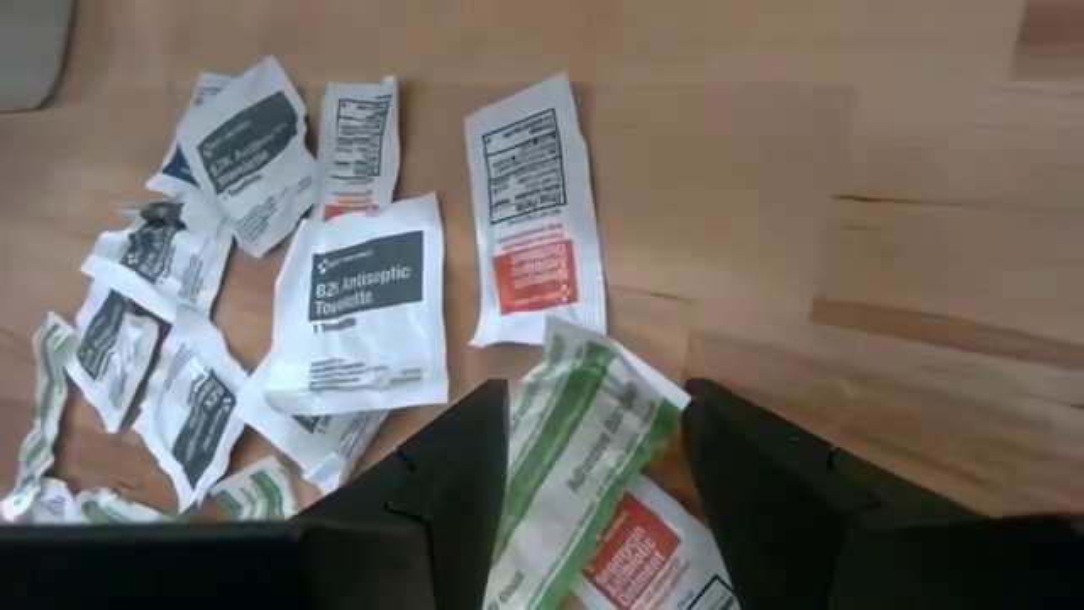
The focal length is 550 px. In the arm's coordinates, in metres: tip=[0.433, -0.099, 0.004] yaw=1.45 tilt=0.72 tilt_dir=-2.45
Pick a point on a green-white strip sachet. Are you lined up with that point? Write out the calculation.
Green-white strip sachet: at (576, 448)
Where the gripper would land if lowered vertically: (619, 396)
Gap right in the image ≈ -0.012 m
Gap up in the image ≈ -0.011 m
Image right, in the arm's axes = (cos(yaw), sin(yaw)) = (cos(1.45), sin(1.45)) = (0.121, 0.993)
Image up, in the arm's axes = (-sin(yaw), cos(yaw)) = (-0.993, 0.121)
Move = gap right × image right + gap up × image up = -0.012 × (0.121, 0.993) + (-0.011) × (-0.993, 0.121) = (0.009, -0.013) m
Target = tip + move = (0.433, -0.099) + (0.009, -0.013) = (0.442, -0.112) m
Length of the move = √(0.009² + (-0.013)²) = 0.016 m
Lined up (within 0.02 m)? 0.016 < 0.02, so yes
